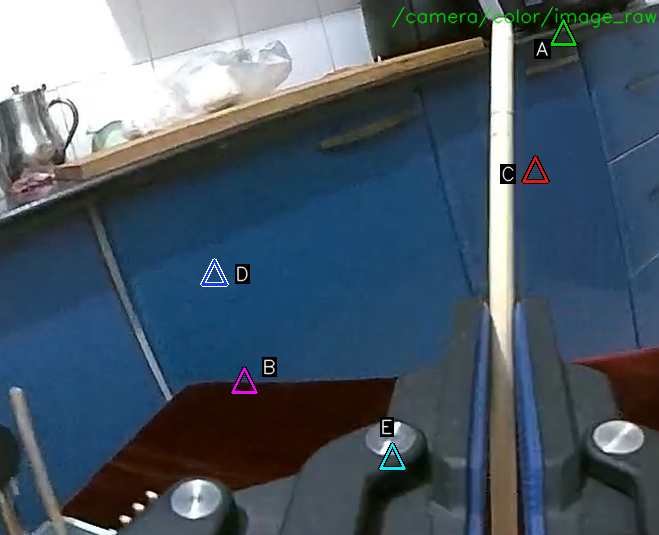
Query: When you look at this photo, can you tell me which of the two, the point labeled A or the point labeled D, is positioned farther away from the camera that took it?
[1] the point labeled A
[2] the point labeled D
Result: 1
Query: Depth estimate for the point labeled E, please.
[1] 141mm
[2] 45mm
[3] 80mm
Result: 3
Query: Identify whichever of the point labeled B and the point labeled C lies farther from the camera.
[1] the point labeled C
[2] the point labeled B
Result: 1
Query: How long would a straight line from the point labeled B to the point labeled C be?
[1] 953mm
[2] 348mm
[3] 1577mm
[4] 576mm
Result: 4
